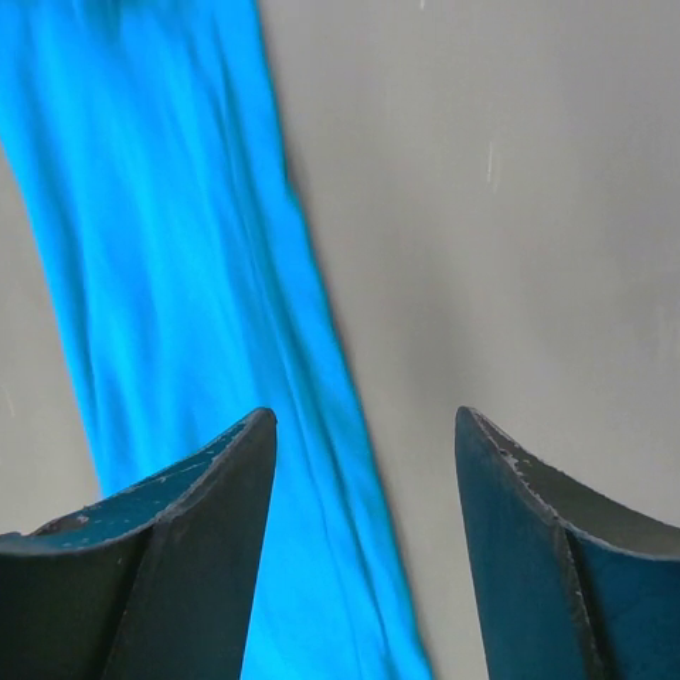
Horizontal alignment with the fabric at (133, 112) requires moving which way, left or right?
Left

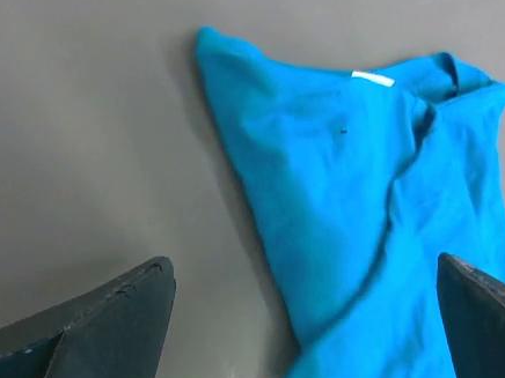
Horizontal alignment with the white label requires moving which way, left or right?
Right

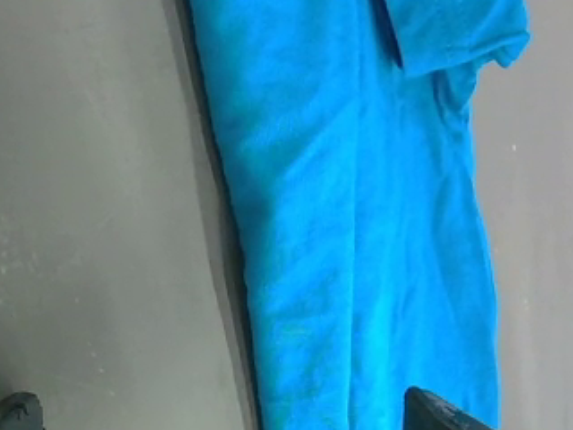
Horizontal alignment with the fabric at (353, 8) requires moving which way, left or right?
Right

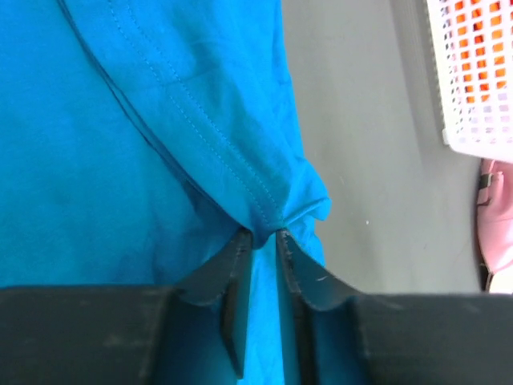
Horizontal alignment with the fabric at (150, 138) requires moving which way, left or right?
Left

